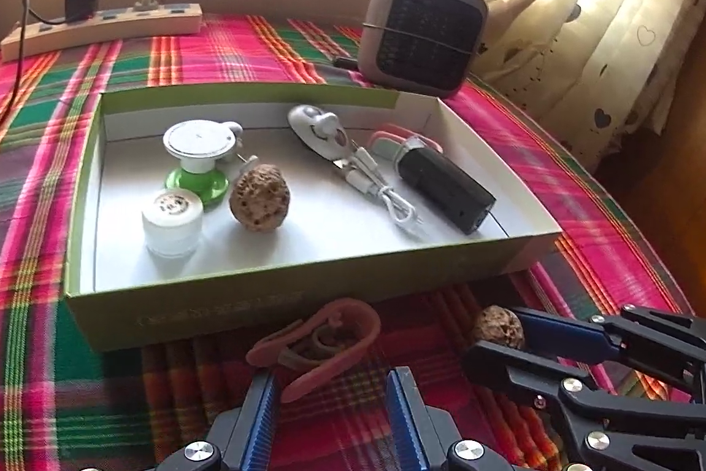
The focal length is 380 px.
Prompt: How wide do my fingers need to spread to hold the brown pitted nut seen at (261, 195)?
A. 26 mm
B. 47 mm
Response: A. 26 mm

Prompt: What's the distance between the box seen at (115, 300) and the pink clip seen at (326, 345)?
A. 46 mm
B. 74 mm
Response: B. 74 mm

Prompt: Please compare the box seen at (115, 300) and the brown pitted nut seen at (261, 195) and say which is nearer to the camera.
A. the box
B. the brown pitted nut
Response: A. the box

